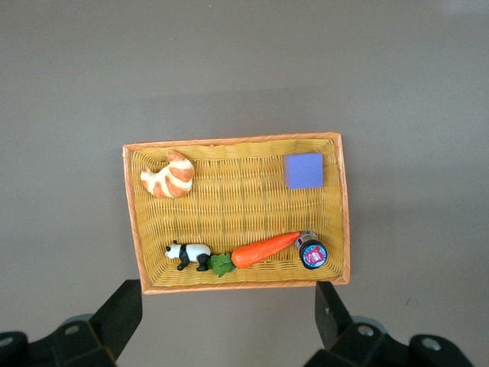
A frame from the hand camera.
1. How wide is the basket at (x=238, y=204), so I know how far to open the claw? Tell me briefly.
The basket at (x=238, y=204): about 11.0 inches.
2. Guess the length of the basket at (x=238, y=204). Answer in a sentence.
It measures roughly 15.7 inches.
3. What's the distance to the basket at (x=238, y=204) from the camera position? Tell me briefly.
Depth: 23.8 inches.
